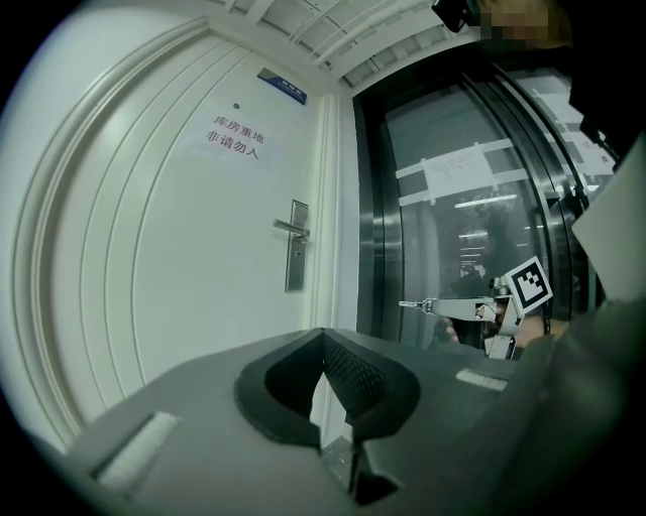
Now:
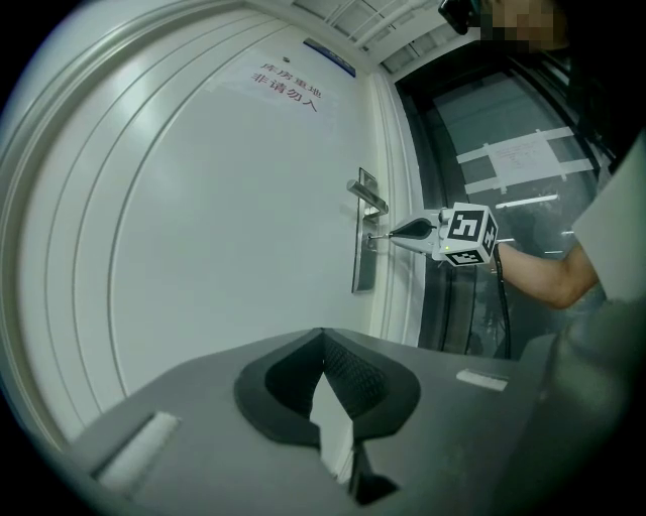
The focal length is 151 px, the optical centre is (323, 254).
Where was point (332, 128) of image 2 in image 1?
[270, 170]
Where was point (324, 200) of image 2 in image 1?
[260, 231]
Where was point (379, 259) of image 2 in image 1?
[306, 267]
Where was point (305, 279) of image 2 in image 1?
[249, 284]
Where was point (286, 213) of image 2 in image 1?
[233, 244]
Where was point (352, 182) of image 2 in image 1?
[276, 220]
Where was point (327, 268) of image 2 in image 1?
[264, 276]
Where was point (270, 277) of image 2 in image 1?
[226, 285]
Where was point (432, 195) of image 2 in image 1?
[367, 208]
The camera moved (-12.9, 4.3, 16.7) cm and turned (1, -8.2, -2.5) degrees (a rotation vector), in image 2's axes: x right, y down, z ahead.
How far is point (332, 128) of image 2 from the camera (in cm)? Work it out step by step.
Same point in image 1: (270, 170)
Lens distortion: too large to triangulate
Depth ≈ 33.8 cm
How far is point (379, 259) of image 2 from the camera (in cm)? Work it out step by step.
Same point in image 1: (306, 267)
Lens distortion: small
With the camera's turn undone = (306, 267) rotated by (-1, 8.2, 2.5) degrees = (327, 269)
Shift in x = 327 − 379 = -52 px
Pixels from centre = 327 − 323 = 4 px
Depth = (focal length × move right − pixels from centre × move ahead) / shift = (151 × (-12.9) − 4 × 16.7) / (-52) = (-1947.9 − 66.8) / (-52) = -2014.7 / (-52) = 38.7 cm
